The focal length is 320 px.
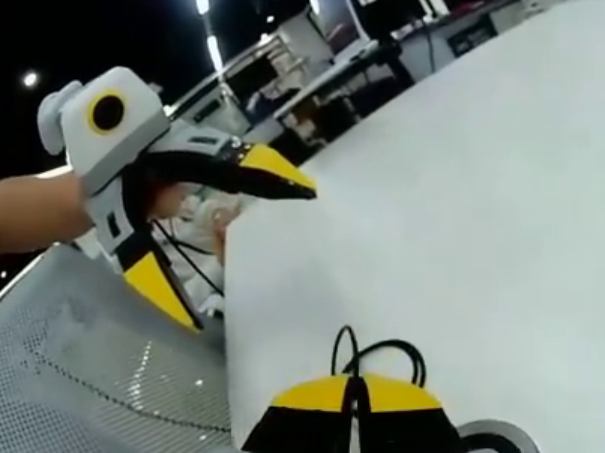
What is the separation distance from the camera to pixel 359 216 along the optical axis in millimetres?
277

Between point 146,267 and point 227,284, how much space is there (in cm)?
20.1

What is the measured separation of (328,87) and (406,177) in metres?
0.43

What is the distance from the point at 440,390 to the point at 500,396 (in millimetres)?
27

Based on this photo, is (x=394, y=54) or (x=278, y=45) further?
(x=278, y=45)

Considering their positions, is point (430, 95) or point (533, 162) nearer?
point (533, 162)

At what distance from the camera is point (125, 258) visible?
156 millimetres

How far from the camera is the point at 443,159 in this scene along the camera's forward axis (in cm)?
26.0

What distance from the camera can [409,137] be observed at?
0.35 meters

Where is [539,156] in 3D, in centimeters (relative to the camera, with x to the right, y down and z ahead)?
(16.6, -5.0, 17.6)

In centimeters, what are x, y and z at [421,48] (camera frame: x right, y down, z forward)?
(65.0, -103.4, 153.9)

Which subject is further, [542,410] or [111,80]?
[111,80]

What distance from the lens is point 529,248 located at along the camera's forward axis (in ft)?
0.44

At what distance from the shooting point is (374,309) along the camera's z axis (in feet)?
0.59

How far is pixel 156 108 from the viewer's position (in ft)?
0.64

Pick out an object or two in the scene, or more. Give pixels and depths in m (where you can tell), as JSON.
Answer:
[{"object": "metal wheel", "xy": [511, 443], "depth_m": 0.064}, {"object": "black rubber ring", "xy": [395, 347]}]

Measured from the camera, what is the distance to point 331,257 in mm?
255

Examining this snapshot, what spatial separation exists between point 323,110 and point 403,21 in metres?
1.20
